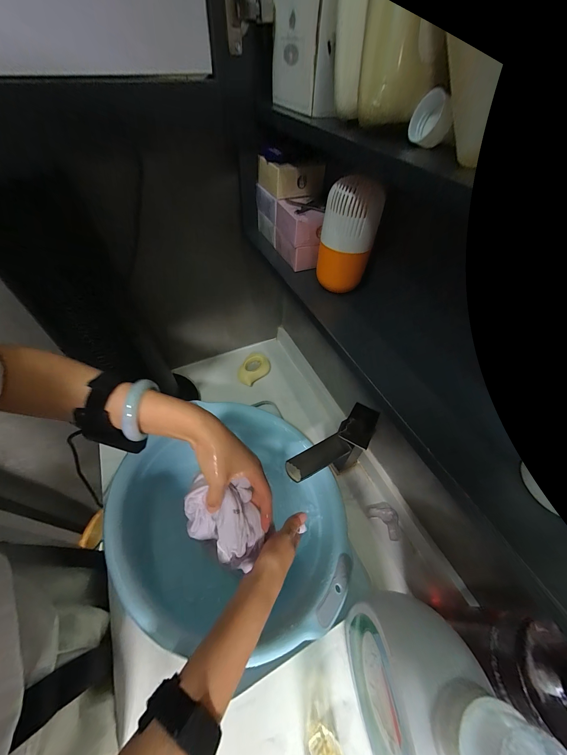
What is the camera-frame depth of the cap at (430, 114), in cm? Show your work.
Edges: (432, 89), (431, 148)
Physical size parallel to the image plane ≈ 4.7 cm
Apparent size = sqrt((432 - 431)^2 + (148 - 89)^2) = 59 px
Focal length ≈ 270 px
Depth = focal length * physical size / apparent size = 270 * 4.7 / 59 = 21.5 cm
